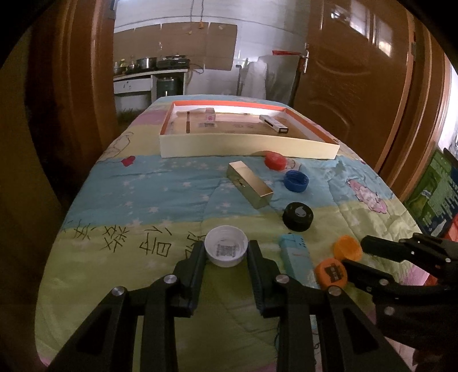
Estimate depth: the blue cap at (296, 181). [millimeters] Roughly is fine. 203 millimeters
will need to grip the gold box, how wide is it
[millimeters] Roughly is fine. 24 millimeters
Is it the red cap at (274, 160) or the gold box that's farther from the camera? the red cap
